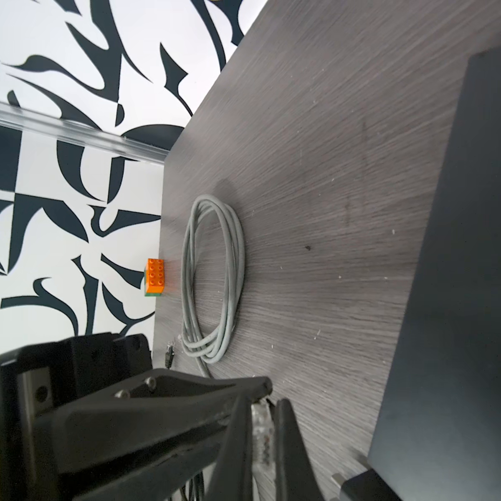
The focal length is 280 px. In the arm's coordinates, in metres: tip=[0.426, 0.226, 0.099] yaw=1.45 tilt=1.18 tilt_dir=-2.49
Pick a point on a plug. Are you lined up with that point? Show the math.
Plug: pixel (264, 431)
Spot straight below the gripper: (380, 393)
Gap right in the image ≈ 0.015 m (as if seen from straight overhead; perspective puts the point's pixel left of the landing spot)
Gap up in the image ≈ 0.001 m
Image right, in the arm's axes = (cos(yaw), sin(yaw)) = (cos(1.45), sin(1.45)) = (0.121, 0.993)
Image up, in the arm's axes = (-sin(yaw), cos(yaw)) = (-0.993, 0.121)
Move = gap right × image right + gap up × image up = 0.015 × (0.121, 0.993) + 0.001 × (-0.993, 0.121) = (0.001, 0.015) m
Target = tip + move = (0.426, 0.226) + (0.001, 0.015) = (0.427, 0.241) m
Distance to move = √(0.001² + 0.015²) = 0.015 m
Lined up (within 0.02 m)? 0.015 < 0.02, so yes
